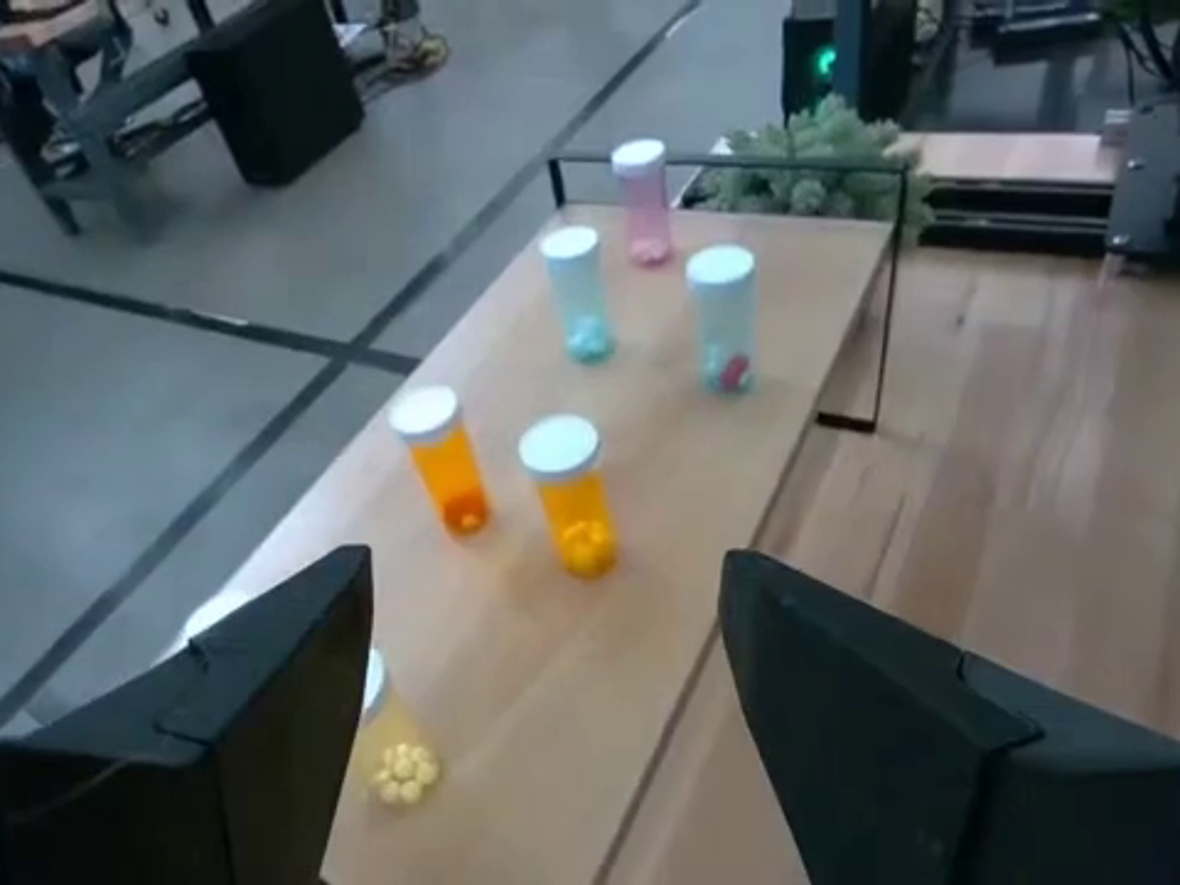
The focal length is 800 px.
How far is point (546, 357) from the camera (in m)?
0.399
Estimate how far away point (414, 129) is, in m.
3.270
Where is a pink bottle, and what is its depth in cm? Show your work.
Location: (640, 156)
Opposite edges: (638, 141), (645, 263)
Size in pixels = sqrt((645 - 638)**2 + (263 - 141)**2) = 122 px
Actual size ~ 6.4 cm
Distance = focal length * actual size / size in pixels = 800 * 6.4 / 122 = 42.0 cm
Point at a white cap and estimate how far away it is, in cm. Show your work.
Location: (559, 446)
Opposite edges: (519, 448), (598, 448)
Size in pixels = 598 - 519 = 79 px
Actual size ~ 2.6 cm
Distance = focal length * actual size / size in pixels = 800 * 2.6 / 79 = 26.3 cm
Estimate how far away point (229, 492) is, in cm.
192.9
